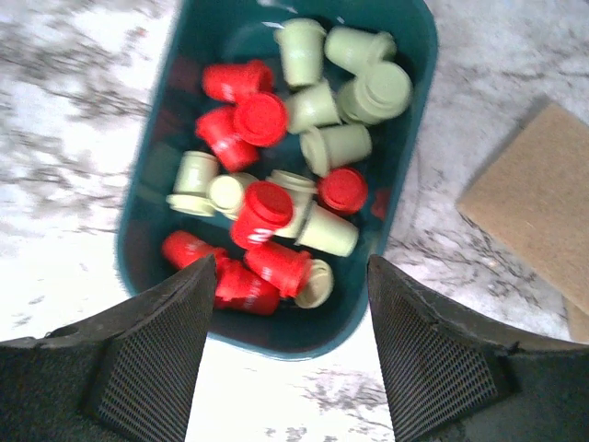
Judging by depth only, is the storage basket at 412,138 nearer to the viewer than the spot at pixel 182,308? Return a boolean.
False

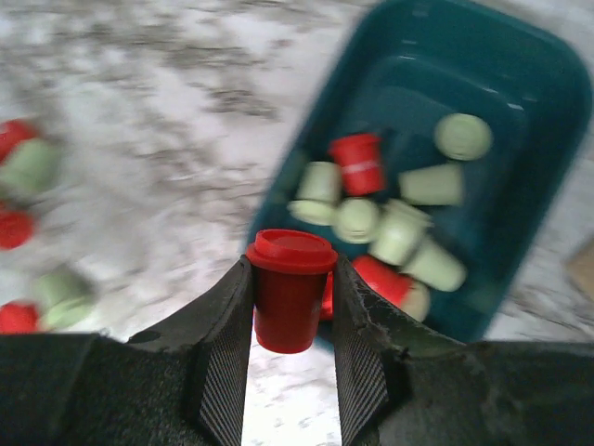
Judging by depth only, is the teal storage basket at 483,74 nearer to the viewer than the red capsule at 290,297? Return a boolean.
False

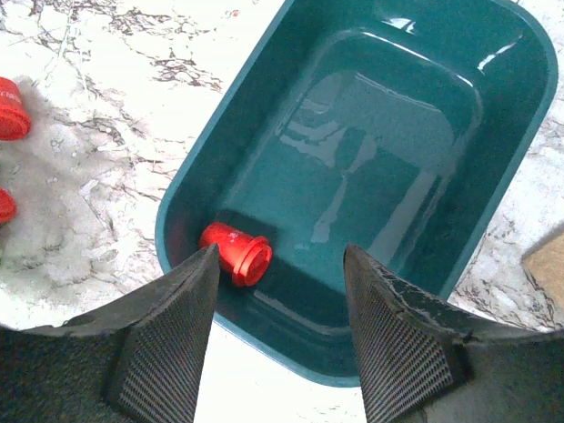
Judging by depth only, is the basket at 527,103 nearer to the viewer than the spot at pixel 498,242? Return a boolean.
True

